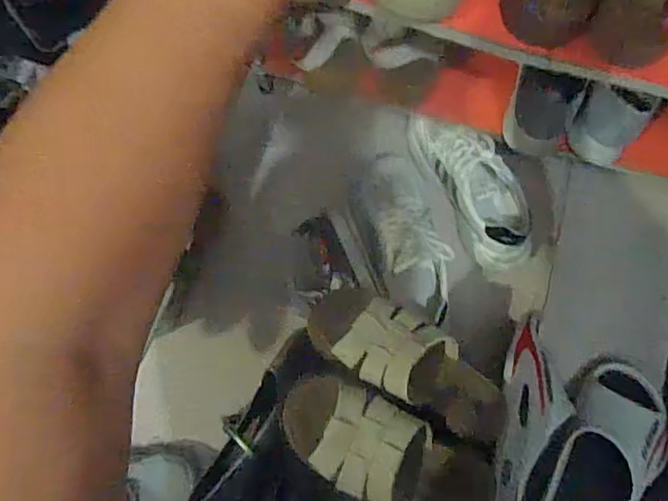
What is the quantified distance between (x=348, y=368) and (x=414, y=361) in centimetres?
7.1

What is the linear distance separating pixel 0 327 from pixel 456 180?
1.869ft

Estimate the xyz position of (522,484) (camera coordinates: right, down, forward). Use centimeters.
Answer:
(22.1, 27.4, 61.7)

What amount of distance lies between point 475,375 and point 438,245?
157 mm

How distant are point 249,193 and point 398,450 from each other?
1.341 feet

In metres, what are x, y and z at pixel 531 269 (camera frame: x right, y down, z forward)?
(0.282, 0.026, 0.750)

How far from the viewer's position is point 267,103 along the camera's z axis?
2.456 ft

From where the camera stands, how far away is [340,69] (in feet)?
2.461

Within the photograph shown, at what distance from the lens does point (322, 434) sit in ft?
1.756

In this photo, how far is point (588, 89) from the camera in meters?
0.632

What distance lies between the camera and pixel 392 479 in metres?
0.510

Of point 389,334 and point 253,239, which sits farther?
point 253,239

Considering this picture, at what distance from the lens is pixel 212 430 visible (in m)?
0.734

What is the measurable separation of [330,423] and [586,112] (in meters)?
0.476

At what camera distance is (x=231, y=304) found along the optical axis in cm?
75.4

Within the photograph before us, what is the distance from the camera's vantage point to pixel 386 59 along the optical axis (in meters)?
0.674

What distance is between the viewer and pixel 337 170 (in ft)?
2.587

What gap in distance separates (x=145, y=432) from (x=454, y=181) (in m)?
0.512

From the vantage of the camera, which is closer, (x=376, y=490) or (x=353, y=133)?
(x=376, y=490)

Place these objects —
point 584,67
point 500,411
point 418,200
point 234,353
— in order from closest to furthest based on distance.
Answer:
point 584,67, point 500,411, point 418,200, point 234,353

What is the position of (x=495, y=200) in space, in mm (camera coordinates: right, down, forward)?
(218, -68, 712)

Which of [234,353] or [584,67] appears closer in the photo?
[584,67]

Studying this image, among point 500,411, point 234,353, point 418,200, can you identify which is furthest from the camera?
point 234,353
